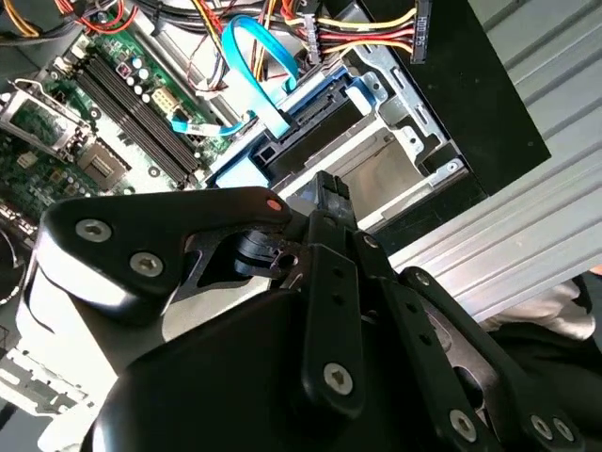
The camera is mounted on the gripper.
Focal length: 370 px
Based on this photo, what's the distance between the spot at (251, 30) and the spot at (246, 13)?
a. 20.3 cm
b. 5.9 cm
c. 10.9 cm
b. 5.9 cm

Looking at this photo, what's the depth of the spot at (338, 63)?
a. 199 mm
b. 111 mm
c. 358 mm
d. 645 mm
a. 199 mm

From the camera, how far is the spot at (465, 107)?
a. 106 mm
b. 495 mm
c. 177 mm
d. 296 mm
c. 177 mm

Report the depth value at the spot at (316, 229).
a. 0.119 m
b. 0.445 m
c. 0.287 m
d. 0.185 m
a. 0.119 m

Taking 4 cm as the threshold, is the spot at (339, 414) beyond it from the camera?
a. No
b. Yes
b. Yes

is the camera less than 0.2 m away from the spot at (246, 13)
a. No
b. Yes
a. No

